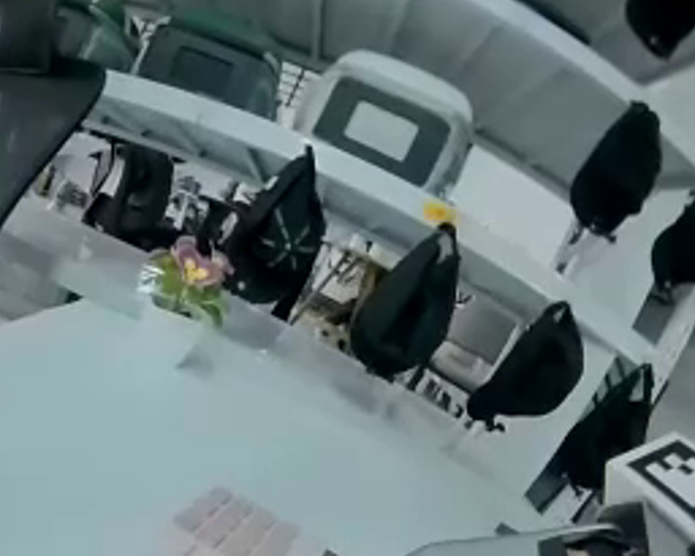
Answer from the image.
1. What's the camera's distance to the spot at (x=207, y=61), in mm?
821
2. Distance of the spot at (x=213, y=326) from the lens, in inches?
18.1
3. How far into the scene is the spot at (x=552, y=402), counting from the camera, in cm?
71.5
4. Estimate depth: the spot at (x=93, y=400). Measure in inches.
11.0
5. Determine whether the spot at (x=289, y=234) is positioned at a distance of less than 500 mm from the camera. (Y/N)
N
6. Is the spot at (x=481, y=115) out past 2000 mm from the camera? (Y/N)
N
